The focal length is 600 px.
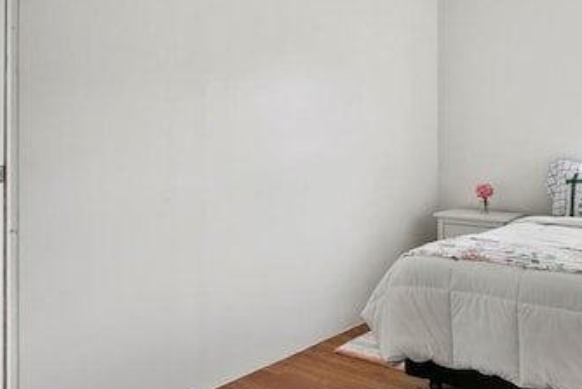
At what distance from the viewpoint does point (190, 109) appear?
288cm

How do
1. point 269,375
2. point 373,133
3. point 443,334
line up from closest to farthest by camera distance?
1. point 443,334
2. point 269,375
3. point 373,133

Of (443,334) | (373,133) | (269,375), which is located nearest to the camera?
(443,334)

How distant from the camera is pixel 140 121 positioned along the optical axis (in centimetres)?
267

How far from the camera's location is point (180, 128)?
284 centimetres

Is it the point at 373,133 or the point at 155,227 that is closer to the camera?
the point at 155,227

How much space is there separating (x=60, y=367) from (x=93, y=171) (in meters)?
0.77

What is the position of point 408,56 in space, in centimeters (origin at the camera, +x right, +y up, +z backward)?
(90, 105, -440)

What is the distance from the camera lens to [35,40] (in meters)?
2.29

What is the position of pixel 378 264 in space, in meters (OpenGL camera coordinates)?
(0.63, -0.49, -4.23)

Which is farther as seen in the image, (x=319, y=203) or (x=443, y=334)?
(x=319, y=203)

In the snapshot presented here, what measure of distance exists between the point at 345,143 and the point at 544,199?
158 cm

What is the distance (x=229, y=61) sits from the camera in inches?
120

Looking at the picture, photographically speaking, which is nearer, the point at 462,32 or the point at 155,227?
the point at 155,227

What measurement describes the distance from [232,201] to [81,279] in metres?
0.87

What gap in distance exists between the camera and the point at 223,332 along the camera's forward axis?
3.13 m

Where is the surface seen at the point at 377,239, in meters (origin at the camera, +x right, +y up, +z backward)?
(0.61, -0.31, -4.19)

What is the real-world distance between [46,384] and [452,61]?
11.9 feet

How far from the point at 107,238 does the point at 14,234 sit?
379 mm

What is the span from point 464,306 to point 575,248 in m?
0.66

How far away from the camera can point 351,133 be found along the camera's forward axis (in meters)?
3.90

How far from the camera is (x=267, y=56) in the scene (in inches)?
129

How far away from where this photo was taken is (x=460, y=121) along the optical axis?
15.3ft
